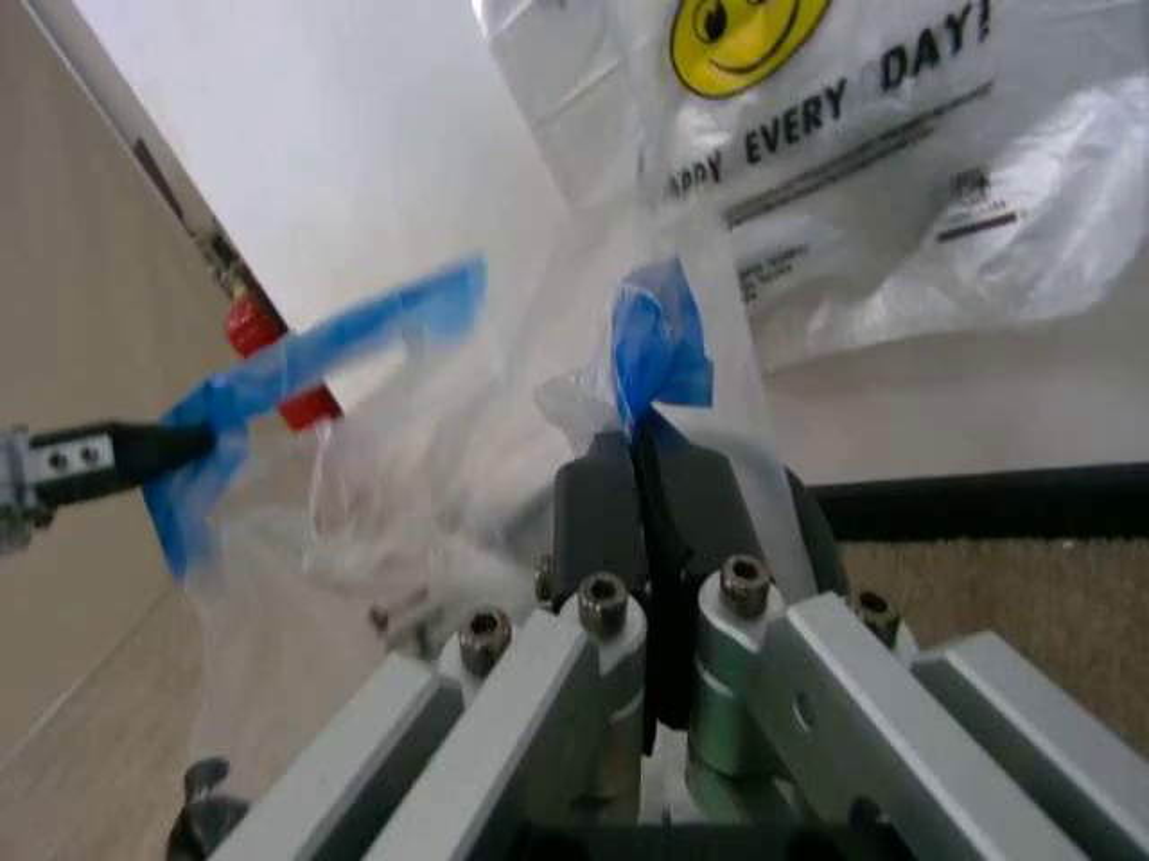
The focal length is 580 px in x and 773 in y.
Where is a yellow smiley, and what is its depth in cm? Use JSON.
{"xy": [727, 43], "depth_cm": 35.0}
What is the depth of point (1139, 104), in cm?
24.7
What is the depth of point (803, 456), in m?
0.53
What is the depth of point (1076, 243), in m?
0.27
